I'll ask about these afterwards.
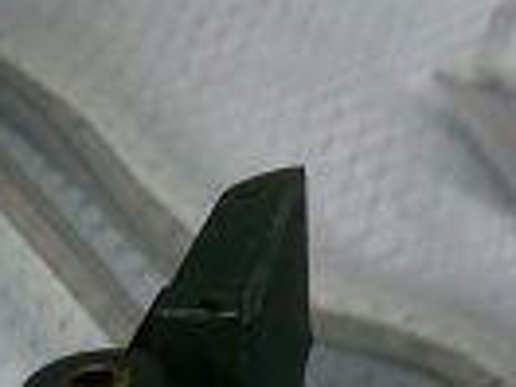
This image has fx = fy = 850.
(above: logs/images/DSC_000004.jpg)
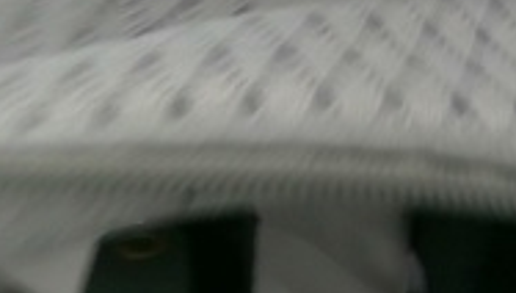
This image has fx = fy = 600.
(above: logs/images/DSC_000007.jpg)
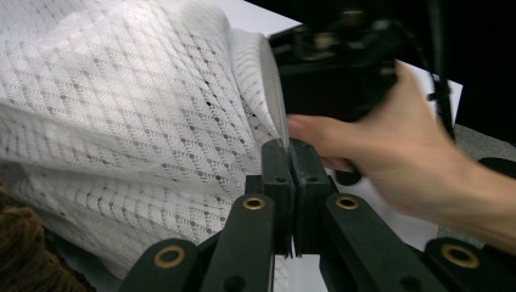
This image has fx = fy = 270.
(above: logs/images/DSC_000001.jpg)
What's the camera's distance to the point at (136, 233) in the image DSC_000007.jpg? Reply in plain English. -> Depth: 7.6 centimetres.
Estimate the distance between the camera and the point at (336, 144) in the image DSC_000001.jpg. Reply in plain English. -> It's roughly 13.0 centimetres from the lens.
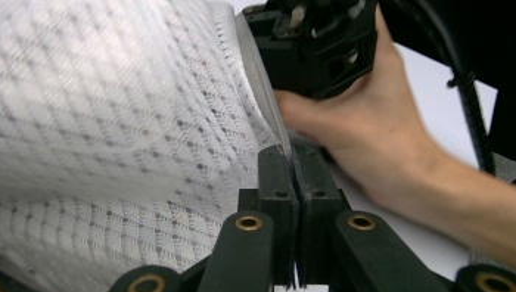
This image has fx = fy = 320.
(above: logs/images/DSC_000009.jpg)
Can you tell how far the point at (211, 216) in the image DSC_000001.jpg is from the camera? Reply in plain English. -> Estimated at 11.1 centimetres.
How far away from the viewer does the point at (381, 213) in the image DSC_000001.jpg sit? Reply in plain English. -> Roughly 21.4 centimetres.
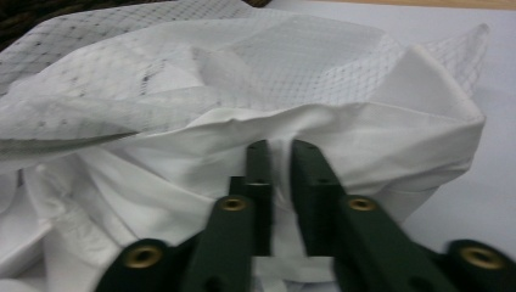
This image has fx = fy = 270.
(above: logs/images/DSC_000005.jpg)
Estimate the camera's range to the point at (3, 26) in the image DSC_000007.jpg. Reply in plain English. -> The depth is 7.7 centimetres.
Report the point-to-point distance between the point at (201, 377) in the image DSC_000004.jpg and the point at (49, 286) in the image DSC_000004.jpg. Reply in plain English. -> I'd say 9.2 centimetres.
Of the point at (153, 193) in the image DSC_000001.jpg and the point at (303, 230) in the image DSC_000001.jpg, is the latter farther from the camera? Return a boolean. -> false
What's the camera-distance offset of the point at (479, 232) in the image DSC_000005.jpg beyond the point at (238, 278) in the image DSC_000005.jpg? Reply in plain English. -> The point at (479, 232) in the image DSC_000005.jpg is farther by 8.0 centimetres.
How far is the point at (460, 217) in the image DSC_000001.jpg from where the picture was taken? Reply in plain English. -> 14.6 centimetres or so.
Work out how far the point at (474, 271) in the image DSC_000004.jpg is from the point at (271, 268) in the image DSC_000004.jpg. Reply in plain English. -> About 7.7 centimetres.
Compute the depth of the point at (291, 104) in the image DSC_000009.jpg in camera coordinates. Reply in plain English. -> 17.0 centimetres, roughly.
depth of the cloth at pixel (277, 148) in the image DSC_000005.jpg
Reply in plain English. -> Somewhere near 11.8 centimetres.
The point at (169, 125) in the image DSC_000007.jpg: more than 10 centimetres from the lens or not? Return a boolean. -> false
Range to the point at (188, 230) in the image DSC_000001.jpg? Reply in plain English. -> Its depth is about 10.9 centimetres.
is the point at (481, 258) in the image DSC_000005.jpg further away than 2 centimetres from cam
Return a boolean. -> true
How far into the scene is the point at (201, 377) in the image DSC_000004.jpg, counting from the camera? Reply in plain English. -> Looks like 7.3 centimetres.
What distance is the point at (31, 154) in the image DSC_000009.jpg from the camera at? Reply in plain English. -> 12.2 centimetres from the camera.
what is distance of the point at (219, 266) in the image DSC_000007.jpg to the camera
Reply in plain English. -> Looks like 7.6 centimetres.
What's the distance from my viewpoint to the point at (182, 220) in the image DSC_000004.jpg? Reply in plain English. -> Depth: 16.2 centimetres.
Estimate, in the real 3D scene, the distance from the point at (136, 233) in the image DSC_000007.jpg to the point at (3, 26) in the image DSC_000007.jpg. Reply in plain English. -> Approximately 3.1 centimetres.
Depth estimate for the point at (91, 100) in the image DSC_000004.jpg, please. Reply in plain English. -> I'd estimate 18.3 centimetres.
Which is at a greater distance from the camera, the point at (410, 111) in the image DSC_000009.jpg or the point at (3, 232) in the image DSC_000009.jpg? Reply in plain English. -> The point at (410, 111) in the image DSC_000009.jpg sits farther back.
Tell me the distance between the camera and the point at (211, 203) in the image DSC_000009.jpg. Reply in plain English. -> It's 12.3 centimetres away.
